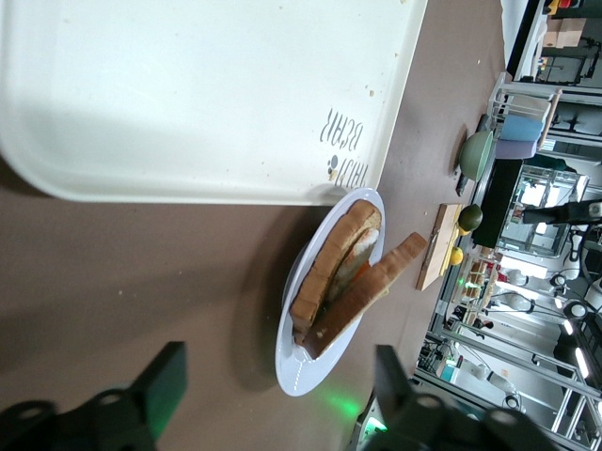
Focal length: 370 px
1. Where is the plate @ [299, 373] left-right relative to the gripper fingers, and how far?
6 mm right
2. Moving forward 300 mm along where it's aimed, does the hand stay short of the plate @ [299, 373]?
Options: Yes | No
No
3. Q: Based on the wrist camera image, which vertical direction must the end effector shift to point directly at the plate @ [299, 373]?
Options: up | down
down
